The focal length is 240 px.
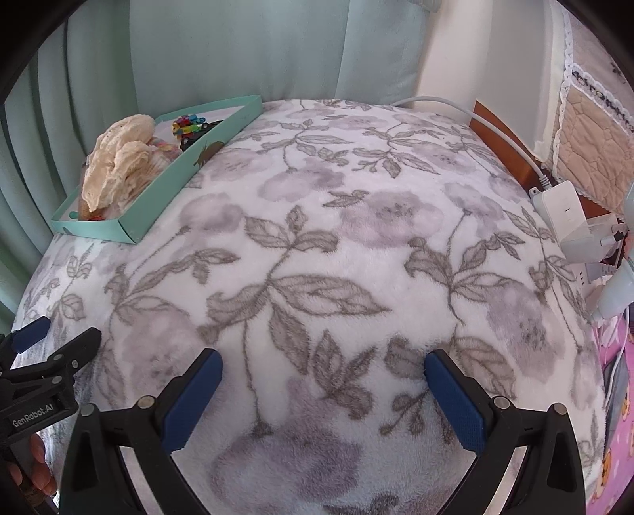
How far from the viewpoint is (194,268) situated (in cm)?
14.1

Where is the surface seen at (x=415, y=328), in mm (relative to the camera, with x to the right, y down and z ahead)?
(48, 25, 115)

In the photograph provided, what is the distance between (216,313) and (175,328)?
0.090ft

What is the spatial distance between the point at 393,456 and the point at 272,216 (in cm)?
16.0

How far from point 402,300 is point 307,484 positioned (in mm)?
102

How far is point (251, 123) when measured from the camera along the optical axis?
11.10 inches

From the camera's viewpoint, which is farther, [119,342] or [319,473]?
[119,342]

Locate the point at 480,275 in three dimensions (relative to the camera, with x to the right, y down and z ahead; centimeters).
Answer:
(10.2, -0.2, 13.2)

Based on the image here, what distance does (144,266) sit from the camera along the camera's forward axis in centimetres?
14.5

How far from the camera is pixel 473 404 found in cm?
6.2

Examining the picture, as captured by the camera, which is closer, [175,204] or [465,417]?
[465,417]

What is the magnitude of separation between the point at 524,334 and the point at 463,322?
1.90 inches

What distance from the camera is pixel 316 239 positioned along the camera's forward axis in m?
0.15

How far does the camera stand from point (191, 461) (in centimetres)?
7.8

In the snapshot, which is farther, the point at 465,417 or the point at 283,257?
the point at 283,257

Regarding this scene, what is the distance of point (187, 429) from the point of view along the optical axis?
6.5cm

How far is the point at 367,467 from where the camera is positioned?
7.9cm
